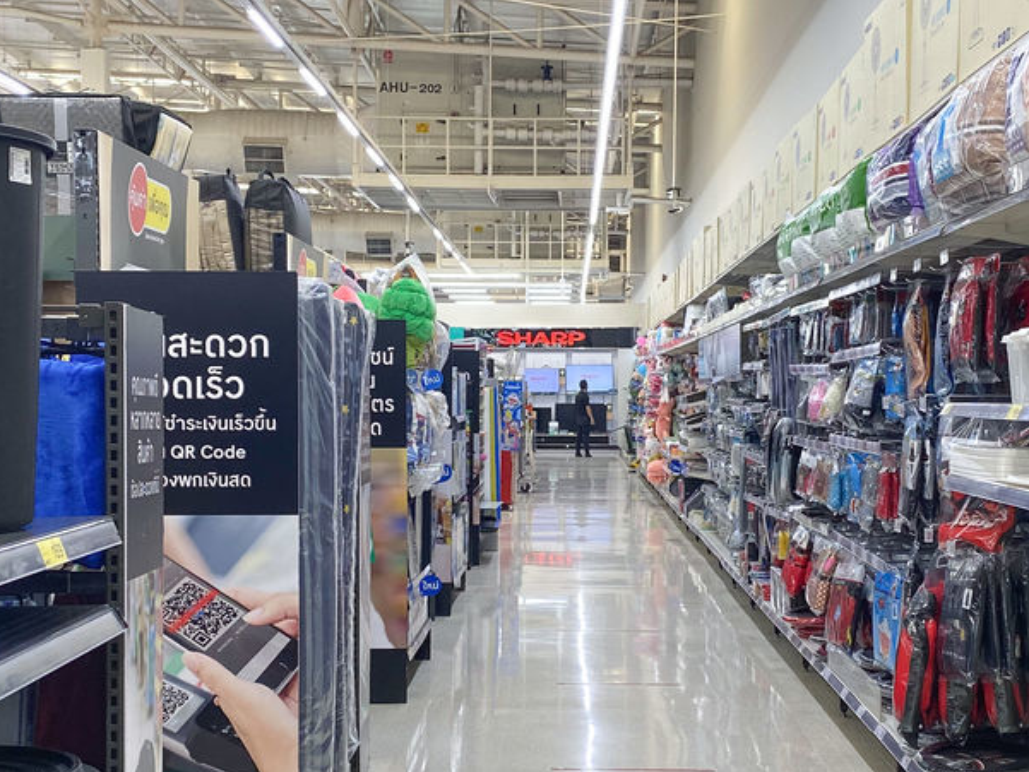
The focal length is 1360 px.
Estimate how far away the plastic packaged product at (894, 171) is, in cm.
432.8
